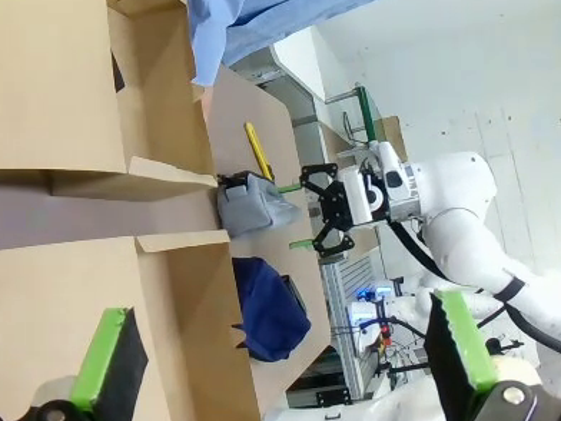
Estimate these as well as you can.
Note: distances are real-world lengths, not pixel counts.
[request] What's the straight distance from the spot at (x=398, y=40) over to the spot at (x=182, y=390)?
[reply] Roughly 371 centimetres in a straight line.
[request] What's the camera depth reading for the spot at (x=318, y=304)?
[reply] 118 centimetres, roughly.
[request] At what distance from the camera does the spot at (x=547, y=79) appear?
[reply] About 345 centimetres from the camera.
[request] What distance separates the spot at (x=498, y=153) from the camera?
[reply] I'd estimate 355 centimetres.
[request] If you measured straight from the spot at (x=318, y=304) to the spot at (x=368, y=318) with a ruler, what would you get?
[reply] Close to 137 centimetres.
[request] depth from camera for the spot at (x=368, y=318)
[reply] I'd estimate 247 centimetres.
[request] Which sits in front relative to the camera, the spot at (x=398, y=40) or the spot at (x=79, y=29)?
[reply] It's the spot at (x=79, y=29).
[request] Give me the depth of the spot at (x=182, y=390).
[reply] Around 58 centimetres.
